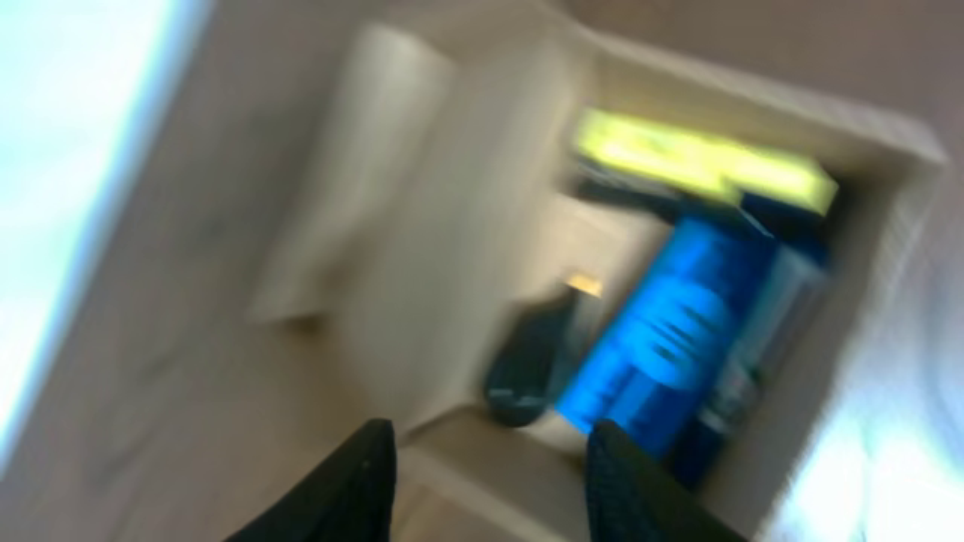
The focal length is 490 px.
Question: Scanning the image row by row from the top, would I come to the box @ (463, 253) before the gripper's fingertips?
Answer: yes

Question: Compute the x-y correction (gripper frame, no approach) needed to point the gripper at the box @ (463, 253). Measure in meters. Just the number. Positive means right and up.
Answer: (-0.014, -0.053)

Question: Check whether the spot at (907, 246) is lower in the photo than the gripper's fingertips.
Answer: no

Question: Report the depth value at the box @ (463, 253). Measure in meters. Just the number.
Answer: 0.308

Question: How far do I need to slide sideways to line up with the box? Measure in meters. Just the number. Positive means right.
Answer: -0.014

